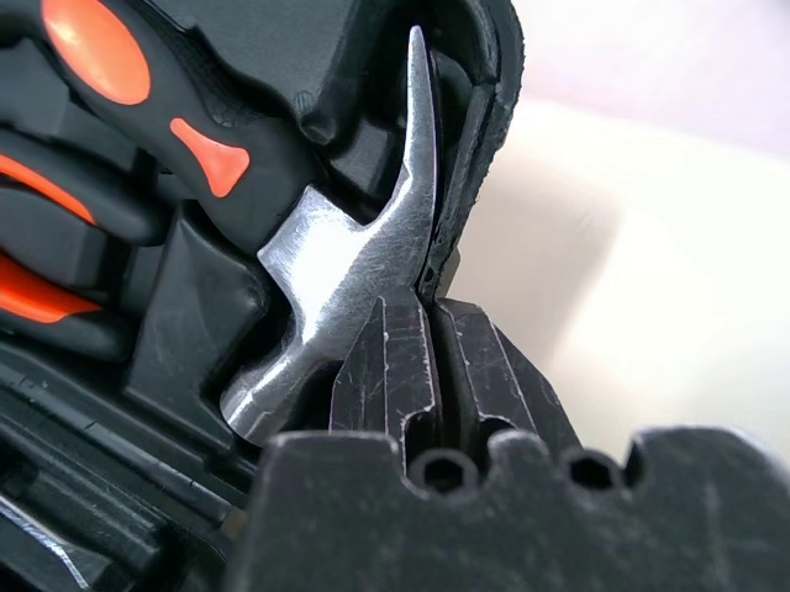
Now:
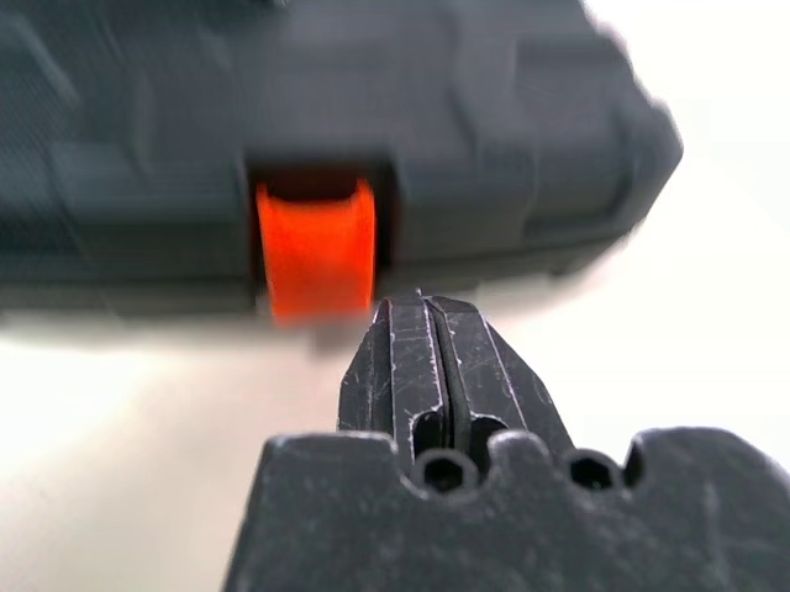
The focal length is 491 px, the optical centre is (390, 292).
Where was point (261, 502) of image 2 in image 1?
on the gripper
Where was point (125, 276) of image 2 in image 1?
out of view
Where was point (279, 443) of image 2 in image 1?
on the gripper
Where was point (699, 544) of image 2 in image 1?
on the gripper
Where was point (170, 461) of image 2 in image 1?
out of view
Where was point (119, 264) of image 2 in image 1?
out of view
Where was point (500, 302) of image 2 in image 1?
out of view
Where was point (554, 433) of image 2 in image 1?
on the gripper
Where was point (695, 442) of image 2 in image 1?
on the gripper
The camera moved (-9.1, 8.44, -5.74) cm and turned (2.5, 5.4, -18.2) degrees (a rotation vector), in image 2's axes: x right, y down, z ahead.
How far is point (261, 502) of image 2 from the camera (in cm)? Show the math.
Match in image 1: it moves with the camera, so can't triangulate
Depth ≈ 4.6 cm
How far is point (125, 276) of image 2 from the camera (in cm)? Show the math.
Match in image 1: out of view, so can't triangulate
Depth ≈ 12.2 cm
